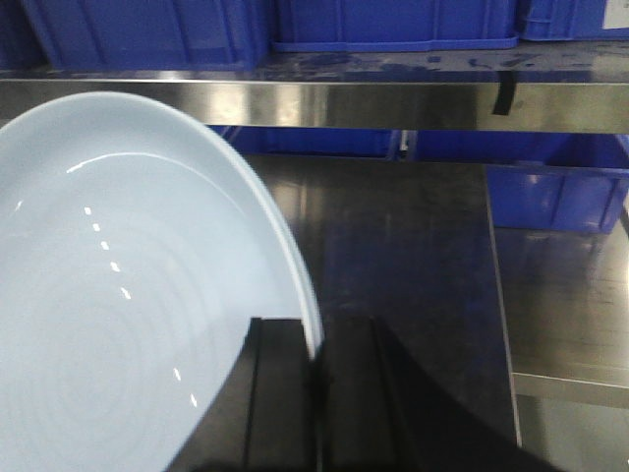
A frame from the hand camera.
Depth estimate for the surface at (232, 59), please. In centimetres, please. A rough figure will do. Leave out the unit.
64
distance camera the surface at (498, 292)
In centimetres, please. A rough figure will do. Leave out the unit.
42
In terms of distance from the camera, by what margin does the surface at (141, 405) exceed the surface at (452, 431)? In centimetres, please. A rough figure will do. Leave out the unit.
8
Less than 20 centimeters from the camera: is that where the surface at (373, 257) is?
no
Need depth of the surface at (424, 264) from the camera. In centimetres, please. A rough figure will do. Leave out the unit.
45
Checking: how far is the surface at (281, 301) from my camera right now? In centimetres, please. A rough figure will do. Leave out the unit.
14
